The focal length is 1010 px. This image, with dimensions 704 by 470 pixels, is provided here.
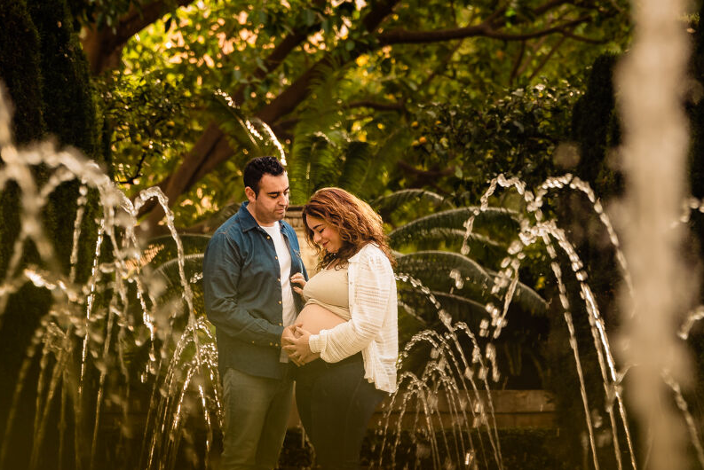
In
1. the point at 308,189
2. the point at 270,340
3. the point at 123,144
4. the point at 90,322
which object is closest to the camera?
the point at 270,340

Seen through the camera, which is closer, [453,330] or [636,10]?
[453,330]

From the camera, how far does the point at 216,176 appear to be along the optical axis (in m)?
19.9

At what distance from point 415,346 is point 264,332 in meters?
6.31

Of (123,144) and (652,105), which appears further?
(123,144)

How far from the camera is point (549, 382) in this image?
31.5 ft

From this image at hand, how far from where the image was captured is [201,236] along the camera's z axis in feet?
39.5

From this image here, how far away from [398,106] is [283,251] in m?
11.1

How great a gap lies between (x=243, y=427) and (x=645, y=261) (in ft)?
13.5

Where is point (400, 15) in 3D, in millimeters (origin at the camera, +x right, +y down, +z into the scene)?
(826, -3710, 17117)

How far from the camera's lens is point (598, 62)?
907 centimetres

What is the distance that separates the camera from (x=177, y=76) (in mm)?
17499

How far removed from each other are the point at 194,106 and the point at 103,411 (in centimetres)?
772

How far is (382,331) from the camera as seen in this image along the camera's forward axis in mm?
4654

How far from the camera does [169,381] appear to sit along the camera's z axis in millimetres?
9790

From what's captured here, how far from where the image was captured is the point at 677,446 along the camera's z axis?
7344 millimetres

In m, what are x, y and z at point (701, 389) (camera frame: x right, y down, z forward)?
(2.53, 1.12, 7.24)

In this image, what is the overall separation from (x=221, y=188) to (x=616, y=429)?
12611 millimetres

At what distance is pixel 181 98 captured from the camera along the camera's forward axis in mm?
14332

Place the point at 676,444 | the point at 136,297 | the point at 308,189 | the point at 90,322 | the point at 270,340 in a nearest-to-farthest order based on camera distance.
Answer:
the point at 270,340 < the point at 676,444 < the point at 90,322 < the point at 136,297 < the point at 308,189

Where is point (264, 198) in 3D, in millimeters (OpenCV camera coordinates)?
(-445, -186, 5126)

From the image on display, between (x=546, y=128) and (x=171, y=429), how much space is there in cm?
547
